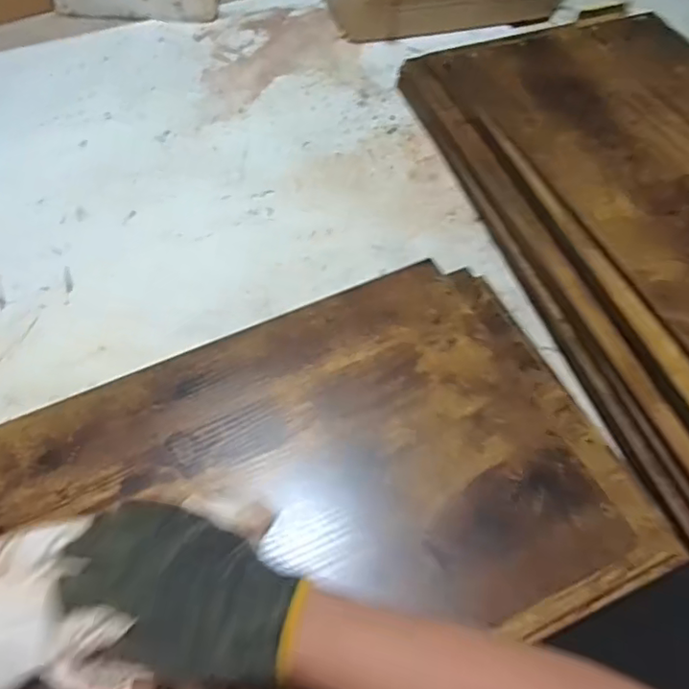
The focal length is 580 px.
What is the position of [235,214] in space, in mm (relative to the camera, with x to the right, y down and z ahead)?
(-122, -144, 620)

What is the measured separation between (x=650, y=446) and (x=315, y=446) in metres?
0.270

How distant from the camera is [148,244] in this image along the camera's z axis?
58.6 centimetres

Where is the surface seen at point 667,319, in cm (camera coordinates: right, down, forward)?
(25.5, -2.5, 51.8)

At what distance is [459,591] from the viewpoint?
1.461ft

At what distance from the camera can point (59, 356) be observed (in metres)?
0.516

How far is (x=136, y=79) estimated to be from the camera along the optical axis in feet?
2.275

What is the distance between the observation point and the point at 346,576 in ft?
1.432

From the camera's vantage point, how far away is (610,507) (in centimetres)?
48.7

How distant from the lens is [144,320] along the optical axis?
55.1 cm

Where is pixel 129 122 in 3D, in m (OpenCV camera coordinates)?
(-0.265, -0.273, 0.660)

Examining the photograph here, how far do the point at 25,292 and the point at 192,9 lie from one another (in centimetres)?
48.1

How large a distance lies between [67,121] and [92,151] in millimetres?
61

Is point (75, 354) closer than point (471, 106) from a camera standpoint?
Yes

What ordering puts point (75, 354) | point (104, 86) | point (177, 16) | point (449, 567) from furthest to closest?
point (177, 16) > point (104, 86) > point (75, 354) > point (449, 567)

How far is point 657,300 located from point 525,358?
0.368 feet

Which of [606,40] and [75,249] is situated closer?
[75,249]

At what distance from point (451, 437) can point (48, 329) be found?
14.95 inches

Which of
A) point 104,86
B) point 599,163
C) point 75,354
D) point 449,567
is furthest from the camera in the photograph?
point 104,86

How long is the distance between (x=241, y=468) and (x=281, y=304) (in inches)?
7.12

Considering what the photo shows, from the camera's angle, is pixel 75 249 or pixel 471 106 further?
pixel 471 106

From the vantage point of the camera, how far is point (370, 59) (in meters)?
0.760

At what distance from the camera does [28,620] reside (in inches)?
13.77
